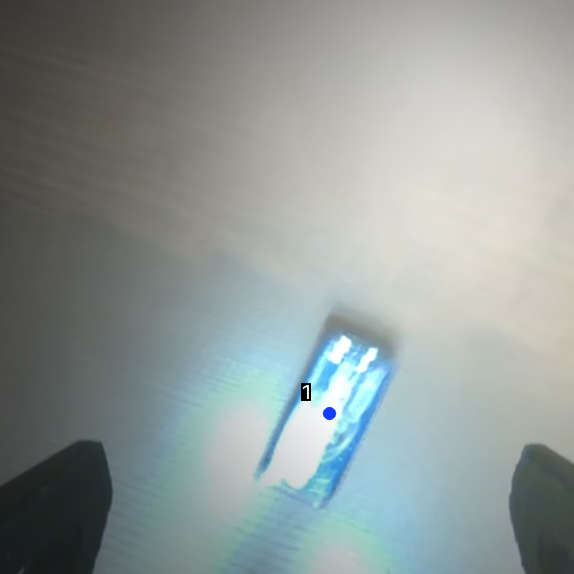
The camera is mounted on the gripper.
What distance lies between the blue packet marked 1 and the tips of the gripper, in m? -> approx. 0.153 m
